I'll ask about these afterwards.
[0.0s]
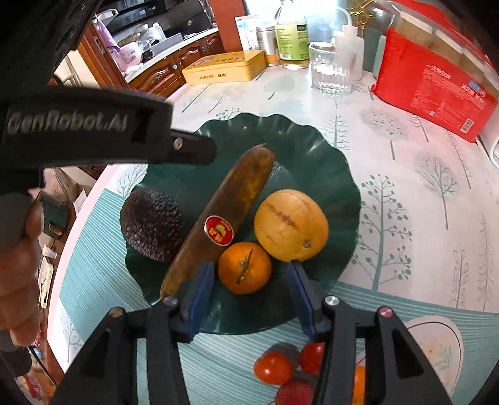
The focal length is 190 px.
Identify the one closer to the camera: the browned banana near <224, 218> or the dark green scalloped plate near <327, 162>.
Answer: the browned banana
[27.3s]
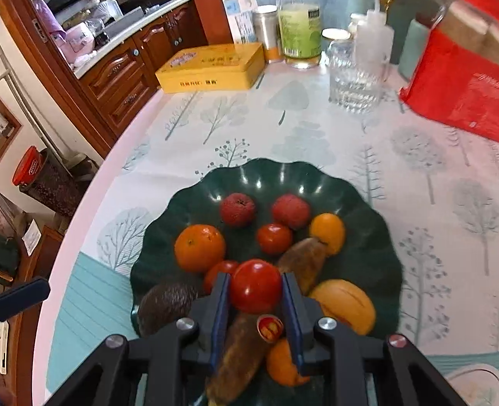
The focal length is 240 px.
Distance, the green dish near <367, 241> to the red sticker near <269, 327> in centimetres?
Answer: 11.1 cm
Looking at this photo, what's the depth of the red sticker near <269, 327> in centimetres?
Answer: 15.0 cm
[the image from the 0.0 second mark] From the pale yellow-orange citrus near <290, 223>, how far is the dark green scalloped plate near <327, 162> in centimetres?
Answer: 9.6 cm
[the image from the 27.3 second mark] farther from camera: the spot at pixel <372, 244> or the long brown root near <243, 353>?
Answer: the spot at pixel <372, 244>
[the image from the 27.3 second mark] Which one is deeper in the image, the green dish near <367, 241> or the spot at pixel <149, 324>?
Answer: the green dish near <367, 241>
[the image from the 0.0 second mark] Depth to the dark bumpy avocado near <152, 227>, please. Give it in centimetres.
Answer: 13.9 cm
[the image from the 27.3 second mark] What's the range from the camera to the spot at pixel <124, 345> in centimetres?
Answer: 6.1 cm
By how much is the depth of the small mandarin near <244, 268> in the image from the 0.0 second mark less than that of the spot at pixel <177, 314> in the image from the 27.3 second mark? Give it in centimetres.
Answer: 2.0 cm
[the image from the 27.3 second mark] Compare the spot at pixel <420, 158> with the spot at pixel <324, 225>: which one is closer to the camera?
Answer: the spot at pixel <324, 225>
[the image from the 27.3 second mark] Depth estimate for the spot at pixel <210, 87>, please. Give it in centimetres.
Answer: 37.1 cm
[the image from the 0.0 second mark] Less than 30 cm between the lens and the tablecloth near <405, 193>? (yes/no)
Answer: yes
